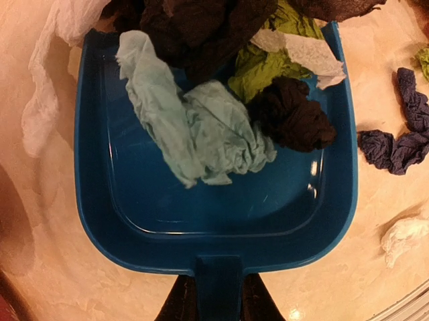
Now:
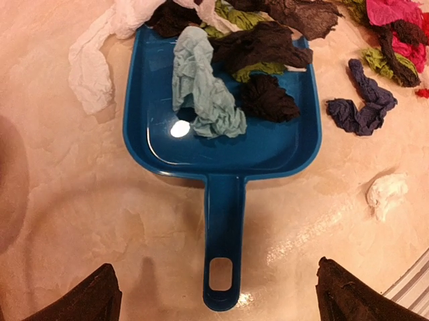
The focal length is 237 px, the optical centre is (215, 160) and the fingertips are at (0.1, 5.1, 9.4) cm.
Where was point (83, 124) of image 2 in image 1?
[63, 166]
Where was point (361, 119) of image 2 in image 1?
[398, 159]
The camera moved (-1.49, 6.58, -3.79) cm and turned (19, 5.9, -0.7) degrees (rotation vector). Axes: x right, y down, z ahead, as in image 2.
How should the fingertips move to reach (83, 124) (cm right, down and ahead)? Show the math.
Match in image 1: (63, 166)
Lens distortion: significant, but it mostly cancels in the depth
Without the rotation = (63, 166) rotated by (-19, -5.9, 0.7) degrees = (13, 250)
Parallax in y = 250 - 124 = 126 px
Pixels from centre = 250 - 160 = 90 px
Depth = (focal length × move down - pixels from centre × move ahead) / parallax = (237 × 6.58 - 90 × (-3.79)) / 126 = (1559.46 - (-341.1)) / 126 = 1900.56 / 126 = 15.1 cm
Right of the camera ≈ -9.5 cm
Down from the camera ≈ -2.7 cm
Offset = (right, down, depth) - fingertips = (-9.5, -2.7, 15.1) - (0.1, 5.1, 9.4) = (-9.6, -7.8, 5.7) cm
Between the fingers? no
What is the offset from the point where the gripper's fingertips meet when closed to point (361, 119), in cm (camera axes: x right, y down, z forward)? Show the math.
Match in image 1: (398, 159)
Lens distortion: significant, but it mostly cancels in the depth
Without the rotation = (398, 159) rotated by (-19, -5.9, 0.7) degrees = (370, 240)
Parallax in y = 240 - 119 = 121 px
Pixels from centre = 240 - 160 = 80 px
Depth = (focal length × move down - pixels from centre × move ahead) / parallax = (237 × 6.58 - 80 × (-3.79)) / 121 = (1559.46 - (-303.2)) / 121 = 1862.66 / 121 = 15.4 cm
Right of the camera ≈ 11.1 cm
Down from the camera ≈ -3.1 cm
Offset = (right, down, depth) - fingertips = (11.1, -3.1, 15.4) - (0.1, 5.1, 9.4) = (11.0, -8.2, 6.0) cm
Between the fingers? no
